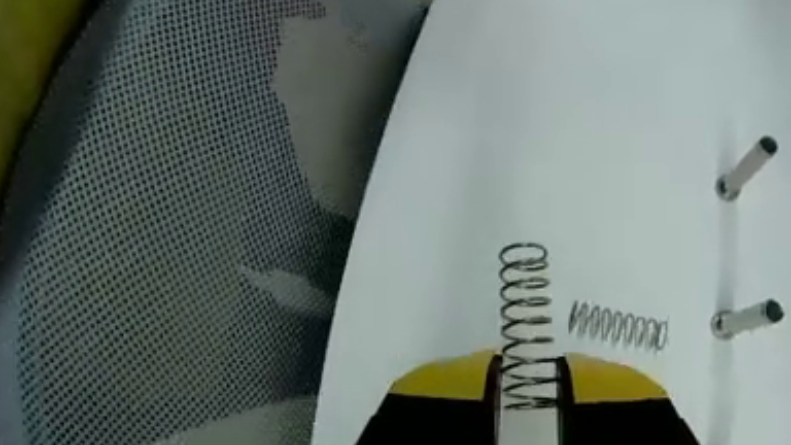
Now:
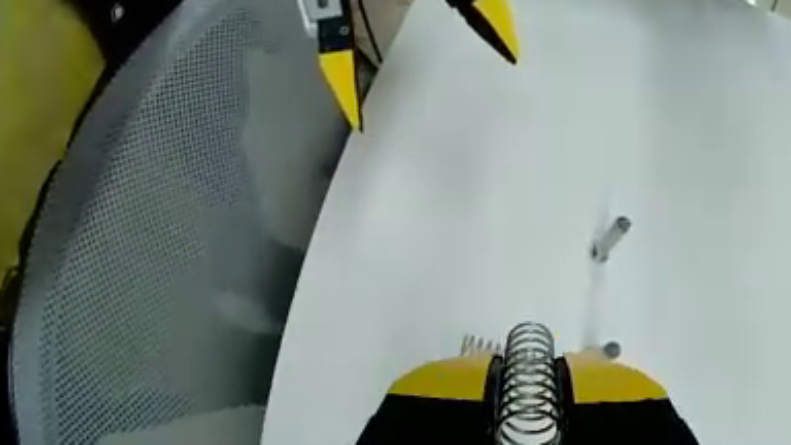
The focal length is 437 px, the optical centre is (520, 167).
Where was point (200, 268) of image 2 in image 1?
[223, 238]
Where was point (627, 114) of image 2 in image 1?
[730, 29]
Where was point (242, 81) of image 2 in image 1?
[267, 4]
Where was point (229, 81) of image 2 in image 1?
[251, 5]
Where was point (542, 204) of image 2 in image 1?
[651, 133]
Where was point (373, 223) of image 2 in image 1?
[441, 166]
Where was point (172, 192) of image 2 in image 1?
[181, 144]
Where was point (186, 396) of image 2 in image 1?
[211, 399]
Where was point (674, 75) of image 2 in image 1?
out of view
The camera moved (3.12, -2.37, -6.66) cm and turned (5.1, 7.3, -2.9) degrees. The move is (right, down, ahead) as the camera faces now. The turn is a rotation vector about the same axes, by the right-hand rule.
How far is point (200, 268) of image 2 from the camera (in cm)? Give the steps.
Same point in image 1: (223, 238)
Lens distortion: too large to triangulate
Depth by eye ≈ 24.7 cm
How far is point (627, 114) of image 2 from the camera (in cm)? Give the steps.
Same point in image 1: (730, 29)
Lens distortion: too large to triangulate
Depth by eye ≈ 40.6 cm
